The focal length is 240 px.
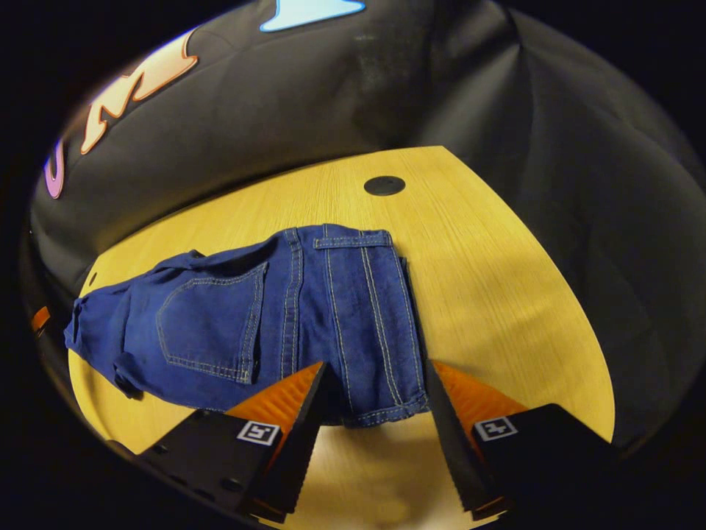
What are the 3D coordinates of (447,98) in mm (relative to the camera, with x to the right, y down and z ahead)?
(165, -360, 309)

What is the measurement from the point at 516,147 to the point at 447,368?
58.0 centimetres

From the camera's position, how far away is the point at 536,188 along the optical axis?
449 millimetres

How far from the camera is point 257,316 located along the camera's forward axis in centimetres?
16.8

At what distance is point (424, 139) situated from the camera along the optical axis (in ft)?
1.282

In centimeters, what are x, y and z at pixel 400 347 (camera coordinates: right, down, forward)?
(3.1, 6.1, 14.4)

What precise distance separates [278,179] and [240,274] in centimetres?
27.3

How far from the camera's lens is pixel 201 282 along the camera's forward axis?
0.661 ft

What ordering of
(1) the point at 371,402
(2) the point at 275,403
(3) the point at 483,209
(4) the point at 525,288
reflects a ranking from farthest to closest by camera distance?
(3) the point at 483,209
(4) the point at 525,288
(1) the point at 371,402
(2) the point at 275,403

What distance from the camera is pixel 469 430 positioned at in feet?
0.192

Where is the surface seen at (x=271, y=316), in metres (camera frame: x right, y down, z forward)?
(-0.062, 0.044, 0.167)

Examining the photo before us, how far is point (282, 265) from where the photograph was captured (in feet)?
0.654

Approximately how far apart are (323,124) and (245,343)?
38.6 cm

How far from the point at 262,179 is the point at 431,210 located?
336 mm

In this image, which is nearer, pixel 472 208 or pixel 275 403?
pixel 275 403

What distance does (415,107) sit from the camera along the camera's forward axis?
1.079ft

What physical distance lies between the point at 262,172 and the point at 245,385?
0.406m

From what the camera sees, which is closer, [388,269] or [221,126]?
[388,269]

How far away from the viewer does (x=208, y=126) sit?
0.280m

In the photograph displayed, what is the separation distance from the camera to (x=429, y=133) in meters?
0.380

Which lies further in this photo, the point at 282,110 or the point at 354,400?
the point at 282,110

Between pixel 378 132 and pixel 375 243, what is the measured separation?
1.013 ft

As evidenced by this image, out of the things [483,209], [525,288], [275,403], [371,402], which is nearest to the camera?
[275,403]
